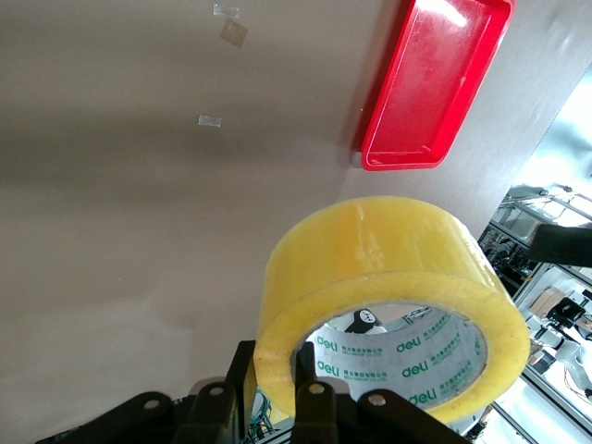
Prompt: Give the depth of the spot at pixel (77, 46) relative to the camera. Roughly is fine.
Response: 36cm

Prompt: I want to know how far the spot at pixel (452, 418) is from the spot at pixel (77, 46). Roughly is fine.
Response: 45cm

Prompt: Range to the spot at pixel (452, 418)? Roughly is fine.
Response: 17cm

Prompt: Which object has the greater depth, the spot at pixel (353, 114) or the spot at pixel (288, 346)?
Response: the spot at pixel (353, 114)

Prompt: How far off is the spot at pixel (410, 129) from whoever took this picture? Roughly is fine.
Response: 72cm

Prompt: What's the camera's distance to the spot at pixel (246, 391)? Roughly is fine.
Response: 13cm

